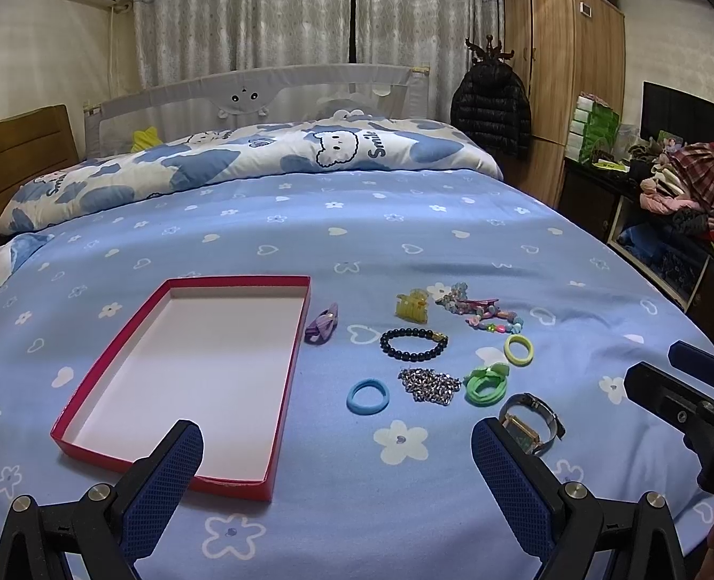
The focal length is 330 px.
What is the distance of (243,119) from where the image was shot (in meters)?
1.471

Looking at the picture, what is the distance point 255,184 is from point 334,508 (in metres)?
0.936

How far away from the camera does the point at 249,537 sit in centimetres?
15.9

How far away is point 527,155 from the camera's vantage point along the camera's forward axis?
1974 millimetres

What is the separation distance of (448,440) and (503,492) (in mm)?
171

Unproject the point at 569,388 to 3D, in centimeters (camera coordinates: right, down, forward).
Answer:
(22.0, 9.3, 27.5)

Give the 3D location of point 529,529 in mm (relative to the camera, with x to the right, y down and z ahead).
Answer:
(45, 58, 58)

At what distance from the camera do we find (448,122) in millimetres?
2244

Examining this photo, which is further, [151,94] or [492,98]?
[492,98]

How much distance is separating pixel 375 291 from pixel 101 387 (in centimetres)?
35.6

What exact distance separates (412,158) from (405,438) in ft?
3.555

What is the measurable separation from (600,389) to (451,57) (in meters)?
2.599

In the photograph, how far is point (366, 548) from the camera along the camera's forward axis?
157mm

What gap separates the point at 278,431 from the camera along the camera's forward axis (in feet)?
0.714

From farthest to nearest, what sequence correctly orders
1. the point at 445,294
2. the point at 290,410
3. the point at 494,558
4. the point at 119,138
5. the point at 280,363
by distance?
the point at 119,138 → the point at 445,294 → the point at 280,363 → the point at 290,410 → the point at 494,558

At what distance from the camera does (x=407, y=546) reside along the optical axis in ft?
0.517

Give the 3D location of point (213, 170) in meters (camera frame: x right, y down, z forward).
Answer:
(-0.462, -0.407, 0.962)

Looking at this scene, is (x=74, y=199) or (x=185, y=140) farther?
(x=185, y=140)

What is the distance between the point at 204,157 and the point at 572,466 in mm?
1195

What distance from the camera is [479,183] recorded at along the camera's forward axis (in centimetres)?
98.8

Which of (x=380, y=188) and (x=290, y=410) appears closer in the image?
(x=290, y=410)

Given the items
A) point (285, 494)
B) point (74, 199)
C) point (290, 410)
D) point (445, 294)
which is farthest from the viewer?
point (74, 199)

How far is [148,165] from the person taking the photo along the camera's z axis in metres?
0.934
